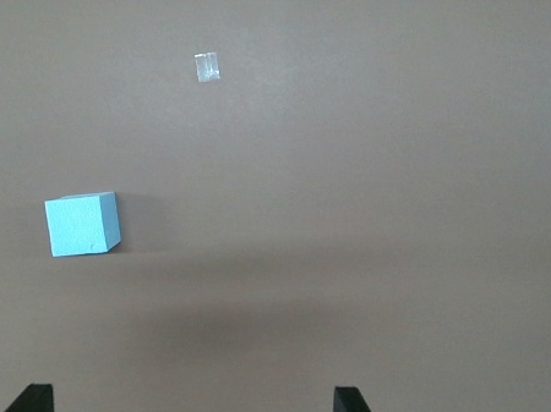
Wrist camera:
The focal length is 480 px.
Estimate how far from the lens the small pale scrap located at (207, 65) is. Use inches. 20.7in
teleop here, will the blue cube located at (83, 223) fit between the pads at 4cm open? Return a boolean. false
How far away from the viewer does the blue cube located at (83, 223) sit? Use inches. 19.6in
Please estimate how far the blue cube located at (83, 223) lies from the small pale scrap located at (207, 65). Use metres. 0.219m
